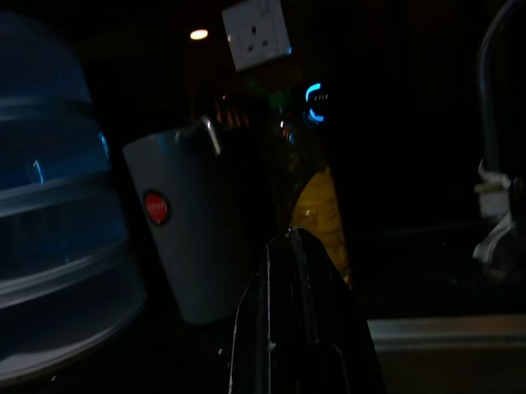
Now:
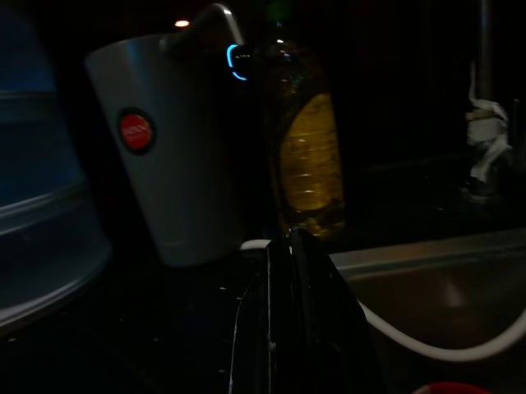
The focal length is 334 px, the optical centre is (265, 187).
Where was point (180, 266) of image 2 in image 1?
[195, 323]
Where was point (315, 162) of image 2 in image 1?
[320, 230]
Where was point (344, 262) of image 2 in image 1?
hidden
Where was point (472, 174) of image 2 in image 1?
[475, 253]
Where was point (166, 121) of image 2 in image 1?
[180, 198]
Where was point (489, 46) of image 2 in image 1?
[491, 121]
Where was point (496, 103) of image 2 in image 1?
[505, 175]
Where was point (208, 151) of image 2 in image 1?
[218, 222]
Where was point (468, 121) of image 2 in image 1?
[478, 193]
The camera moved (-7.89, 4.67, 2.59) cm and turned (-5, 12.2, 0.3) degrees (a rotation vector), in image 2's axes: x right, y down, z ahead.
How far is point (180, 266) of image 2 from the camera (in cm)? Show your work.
Same point in image 1: (195, 323)
Lens distortion: small
Without the rotation = (195, 323) rotated by (5, -12.2, -0.3) degrees = (120, 299)
Parallax in x = 120 - 180 = -60 px
Pixels from centre = 120 - 265 = -145 px
Depth = (focal length × move right - pixels from centre × move ahead) / parallax = (334 × (-7.89) - (-145) × 2.59) / (-60) = (-2635.26 - (-375.55)) / (-60) = -2259.71 / (-60) = 37.7 cm
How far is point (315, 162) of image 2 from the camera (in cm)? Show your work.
Same point in image 1: (320, 230)
Lens distortion: small
Without the rotation = (320, 230) rotated by (5, -12.2, -0.3) degrees = (248, 200)
Parallax in x = 248 - 315 = -67 px
Pixels from centre = 248 - 265 = -17 px
Depth = (focal length × move right - pixels from centre × move ahead) / parallax = (334 × (-7.89) - (-17) × 2.59) / (-67) = (-2635.26 - (-44.03)) / (-67) = -2591.23 / (-67) = 38.7 cm
